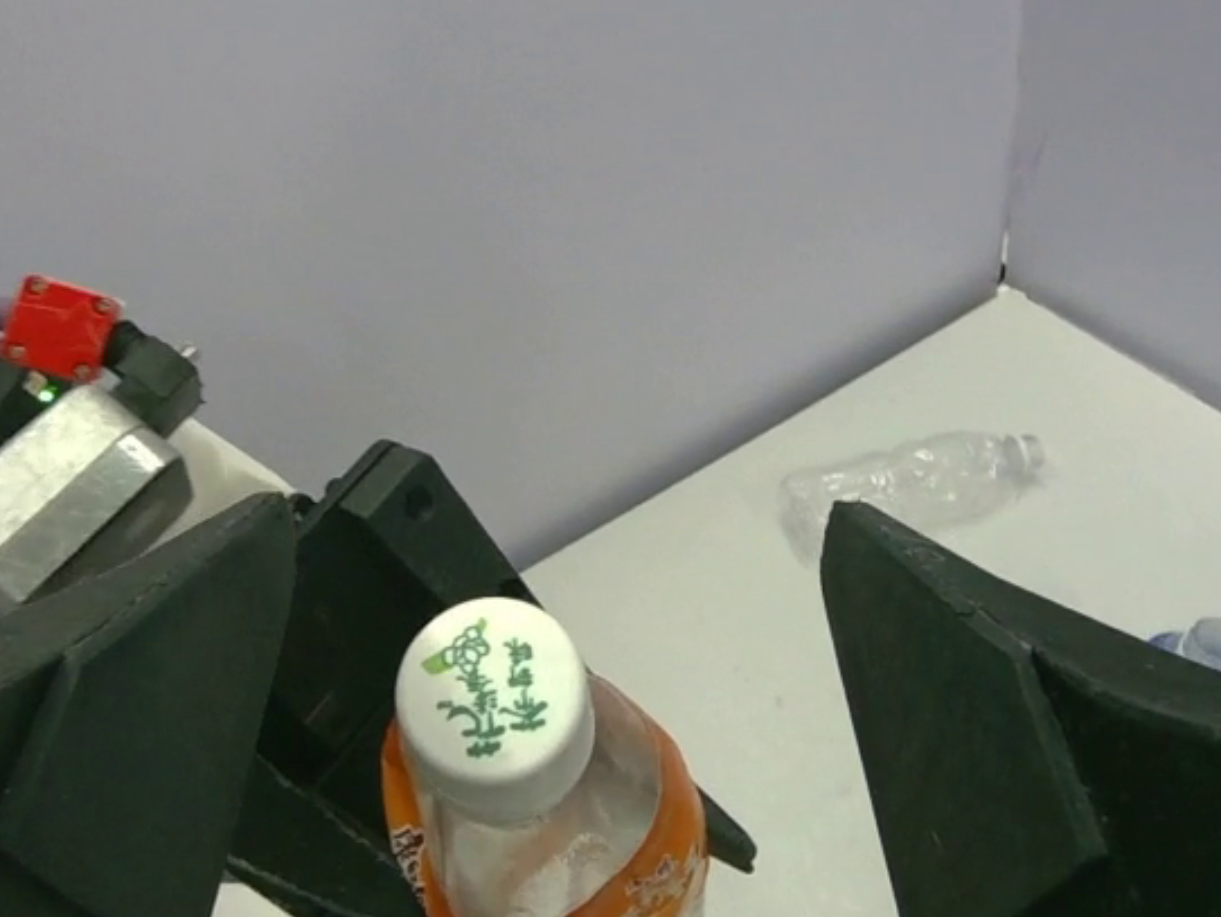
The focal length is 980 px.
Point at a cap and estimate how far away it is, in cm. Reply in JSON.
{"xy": [492, 681], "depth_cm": 15.6}
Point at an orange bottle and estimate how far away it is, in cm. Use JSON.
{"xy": [537, 789], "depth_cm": 15.4}
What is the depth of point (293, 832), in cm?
20.3
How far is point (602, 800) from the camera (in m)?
0.183
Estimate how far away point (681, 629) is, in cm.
77.7
